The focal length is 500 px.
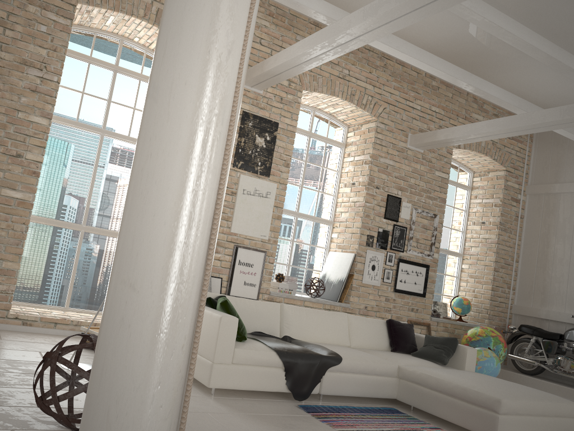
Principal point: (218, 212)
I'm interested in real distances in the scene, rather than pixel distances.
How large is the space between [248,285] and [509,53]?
5.00m

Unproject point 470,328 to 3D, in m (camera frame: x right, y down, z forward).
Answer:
(4.36, 2.00, 8.65)

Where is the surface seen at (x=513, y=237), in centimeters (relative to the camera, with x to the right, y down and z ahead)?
(544, 46, 921)

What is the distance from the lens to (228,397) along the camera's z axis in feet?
13.8

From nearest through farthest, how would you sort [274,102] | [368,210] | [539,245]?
[274,102] < [368,210] < [539,245]

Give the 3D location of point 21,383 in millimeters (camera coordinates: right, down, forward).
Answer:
(-1409, 1218, 3584)

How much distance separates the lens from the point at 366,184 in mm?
7656

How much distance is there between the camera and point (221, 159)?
3.88 ft

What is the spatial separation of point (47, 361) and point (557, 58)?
248 inches

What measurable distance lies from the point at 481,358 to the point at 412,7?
4860 millimetres

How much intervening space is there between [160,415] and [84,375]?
1743 millimetres

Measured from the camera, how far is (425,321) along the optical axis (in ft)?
26.8

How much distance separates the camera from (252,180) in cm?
670

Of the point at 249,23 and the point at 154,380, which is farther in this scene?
the point at 249,23

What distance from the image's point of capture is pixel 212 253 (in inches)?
45.7

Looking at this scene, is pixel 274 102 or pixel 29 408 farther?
pixel 274 102

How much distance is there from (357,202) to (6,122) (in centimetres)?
510

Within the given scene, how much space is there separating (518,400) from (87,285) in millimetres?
4799

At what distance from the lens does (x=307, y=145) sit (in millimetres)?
7982

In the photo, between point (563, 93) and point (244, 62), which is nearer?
point (244, 62)

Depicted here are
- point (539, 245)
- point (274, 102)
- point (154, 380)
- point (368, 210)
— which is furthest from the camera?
point (539, 245)

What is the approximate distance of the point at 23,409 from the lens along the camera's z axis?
3054 mm

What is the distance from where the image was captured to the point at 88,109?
646 centimetres
